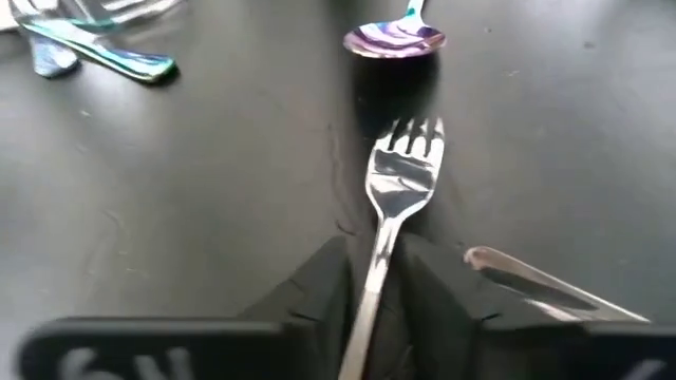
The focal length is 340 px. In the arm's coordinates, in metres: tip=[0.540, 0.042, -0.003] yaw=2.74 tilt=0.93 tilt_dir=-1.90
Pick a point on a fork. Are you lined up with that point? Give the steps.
Fork: pixel (405, 173)
Where the gripper would land, going straight down: (375, 249)
Offset right in the image: about 0.009 m
Offset up in the image: about 0.015 m
Image right, in the arm's axes = (cos(yaw), sin(yaw)) = (cos(2.74), sin(2.74)) = (-0.920, 0.391)
Image up, in the arm's axes = (-sin(yaw), cos(yaw)) = (-0.391, -0.920)
Move = offset right * image right + offset up * image up = 0.009 * (-0.920, 0.391) + 0.015 * (-0.391, -0.920) = (-0.014, -0.010) m
Goal = tip + move = (0.540, 0.042) + (-0.014, -0.010) = (0.526, 0.032) m
Distance to move = sqrt((-0.014)^2 + (-0.010)^2) = 0.017 m
Lined up (within 0.02 m)? 0.017 < 0.02, so yes
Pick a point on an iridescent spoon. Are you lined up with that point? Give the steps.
Iridescent spoon: pixel (394, 39)
Where the gripper would land, going straight down: (375, 249)
Offset right in the image: about 0.010 m
Offset up in the image: about 0.068 m
Image right, in the arm's axes = (cos(yaw), sin(yaw)) = (cos(2.74), sin(2.74)) = (-0.920, 0.391)
Image up, in the arm's axes = (-sin(yaw), cos(yaw)) = (-0.391, -0.920)
Move = offset right * image right + offset up * image up = 0.010 * (-0.920, 0.391) + 0.068 * (-0.391, -0.920) = (-0.036, -0.059) m
Goal = tip + move = (0.540, 0.042) + (-0.036, -0.059) = (0.504, -0.017) m
Distance to move = sqrt((-0.036)^2 + (-0.059)^2) = 0.069 m
Lined up (within 0.02 m)? 0.069 >= 0.02, so no
